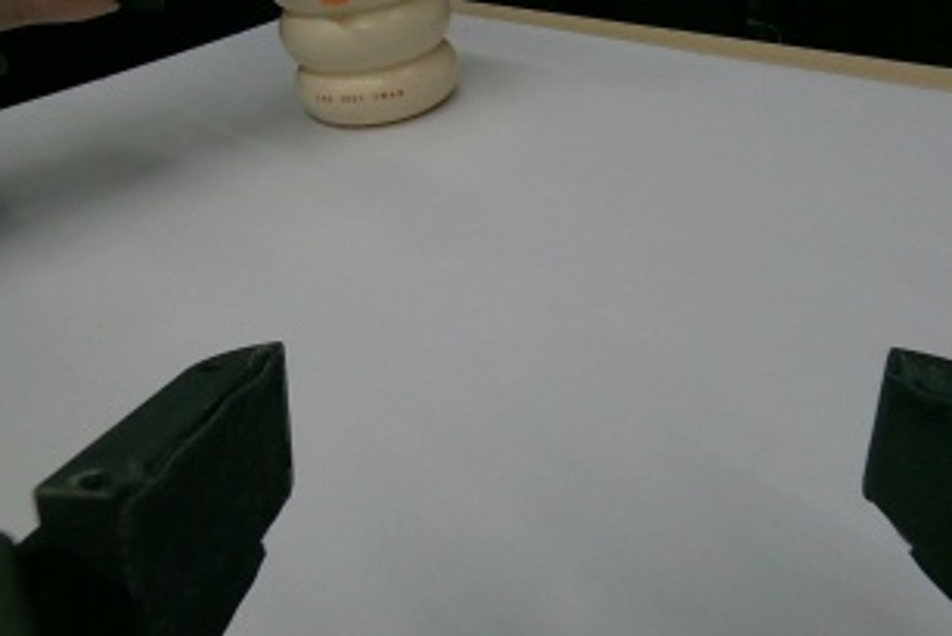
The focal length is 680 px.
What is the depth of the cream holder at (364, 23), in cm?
39.2
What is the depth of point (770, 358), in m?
0.219
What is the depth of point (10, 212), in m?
0.381
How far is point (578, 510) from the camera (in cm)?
18.5
